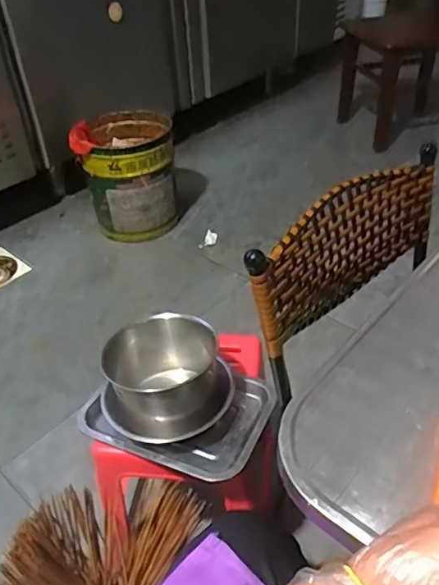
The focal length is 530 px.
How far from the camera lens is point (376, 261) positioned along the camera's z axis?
780mm

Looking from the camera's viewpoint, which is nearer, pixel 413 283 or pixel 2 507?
pixel 413 283

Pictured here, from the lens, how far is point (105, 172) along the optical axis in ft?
4.960

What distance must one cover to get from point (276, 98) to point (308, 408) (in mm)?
2336

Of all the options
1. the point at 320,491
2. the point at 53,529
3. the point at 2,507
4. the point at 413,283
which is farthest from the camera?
the point at 2,507

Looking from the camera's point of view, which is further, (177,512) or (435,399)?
(177,512)

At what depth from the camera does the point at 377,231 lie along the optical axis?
2.496 ft

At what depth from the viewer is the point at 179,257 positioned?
1.607 metres

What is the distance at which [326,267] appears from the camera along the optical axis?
2.303ft

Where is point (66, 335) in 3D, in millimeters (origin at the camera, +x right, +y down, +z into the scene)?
(-392, 109, 1358)

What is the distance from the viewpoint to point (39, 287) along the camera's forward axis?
1550 millimetres

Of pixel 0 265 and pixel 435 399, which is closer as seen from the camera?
pixel 435 399

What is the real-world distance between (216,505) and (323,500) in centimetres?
30.0

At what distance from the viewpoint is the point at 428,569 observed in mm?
249

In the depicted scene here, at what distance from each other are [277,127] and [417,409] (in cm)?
197.8

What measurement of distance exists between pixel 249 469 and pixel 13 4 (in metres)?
1.395

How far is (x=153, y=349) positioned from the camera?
0.790 m

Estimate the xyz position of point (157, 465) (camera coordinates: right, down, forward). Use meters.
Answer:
(-0.083, 0.231, 0.708)

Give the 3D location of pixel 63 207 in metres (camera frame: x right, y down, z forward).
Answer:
(-0.551, -0.302, 1.867)

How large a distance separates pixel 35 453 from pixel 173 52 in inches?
60.10

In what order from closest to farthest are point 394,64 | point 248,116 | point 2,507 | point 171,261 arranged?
point 2,507 → point 171,261 → point 394,64 → point 248,116

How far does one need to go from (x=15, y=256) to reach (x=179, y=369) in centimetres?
107.0

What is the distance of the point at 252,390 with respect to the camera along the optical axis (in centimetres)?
79.0
